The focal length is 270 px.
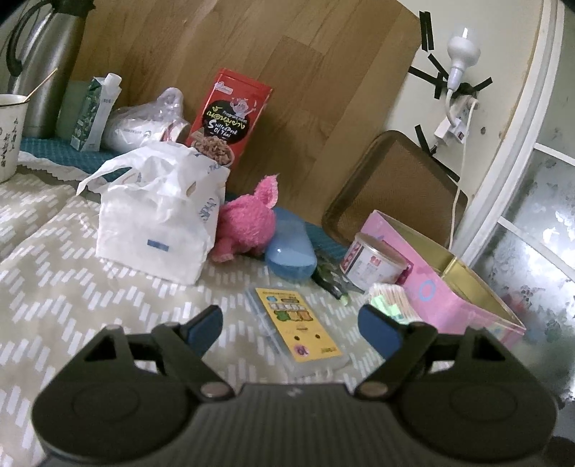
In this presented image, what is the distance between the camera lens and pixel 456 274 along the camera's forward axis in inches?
22.90

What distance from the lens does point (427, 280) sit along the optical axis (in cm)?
31.2

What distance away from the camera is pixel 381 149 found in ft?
1.69

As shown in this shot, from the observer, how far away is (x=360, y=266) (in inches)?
13.07

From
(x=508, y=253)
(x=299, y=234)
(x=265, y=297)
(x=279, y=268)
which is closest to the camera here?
(x=265, y=297)

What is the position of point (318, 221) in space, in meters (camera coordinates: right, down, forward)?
(0.052, -0.052, 0.578)

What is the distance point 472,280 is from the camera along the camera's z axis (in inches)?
20.82

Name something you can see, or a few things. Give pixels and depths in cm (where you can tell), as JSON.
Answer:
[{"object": "open pink box", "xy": [449, 287]}, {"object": "tin", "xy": [374, 262], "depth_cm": 32.2}, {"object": "red snack box", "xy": [226, 119], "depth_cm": 33.8}, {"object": "cup", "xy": [9, 133]}, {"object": "carton", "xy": [95, 111], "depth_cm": 28.0}, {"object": "blue case", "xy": [291, 248], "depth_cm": 26.5}]

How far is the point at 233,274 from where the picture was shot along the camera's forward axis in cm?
23.4

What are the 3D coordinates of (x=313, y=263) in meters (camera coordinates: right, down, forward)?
(0.020, 0.018, 0.263)

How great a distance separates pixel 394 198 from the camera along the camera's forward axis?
0.56 meters

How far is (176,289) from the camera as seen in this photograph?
0.18 m

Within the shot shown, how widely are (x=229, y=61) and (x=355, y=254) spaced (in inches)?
15.53

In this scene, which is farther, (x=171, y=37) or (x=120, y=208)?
(x=171, y=37)

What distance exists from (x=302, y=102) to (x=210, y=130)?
199 millimetres

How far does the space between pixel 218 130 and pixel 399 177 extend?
395mm

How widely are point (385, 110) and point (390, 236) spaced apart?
275 mm

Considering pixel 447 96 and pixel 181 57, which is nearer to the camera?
pixel 181 57
